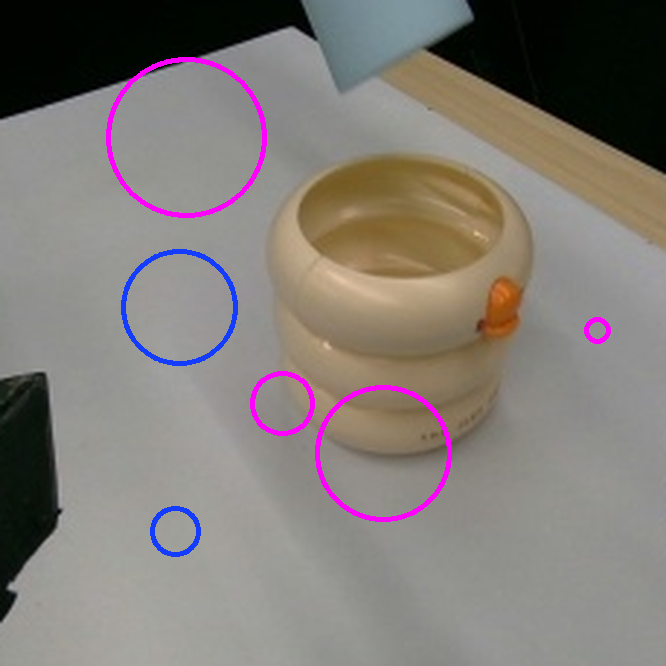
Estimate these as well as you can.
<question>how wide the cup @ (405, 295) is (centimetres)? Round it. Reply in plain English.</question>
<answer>Side to side, the width of the cup @ (405, 295) is about 9 centimetres.</answer>
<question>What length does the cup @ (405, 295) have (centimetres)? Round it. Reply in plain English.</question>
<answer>Judging from the image, the cup @ (405, 295) is about 13 centimetres long.</answer>
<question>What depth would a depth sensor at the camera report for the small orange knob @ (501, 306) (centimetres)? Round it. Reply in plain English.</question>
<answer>In camera coordinates, the small orange knob @ (501, 306) has a depth of 22 centimetres.</answer>
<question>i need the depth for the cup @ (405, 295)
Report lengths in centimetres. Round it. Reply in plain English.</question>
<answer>The distance between the lens and the cup @ (405, 295) is 22 centimetres.</answer>
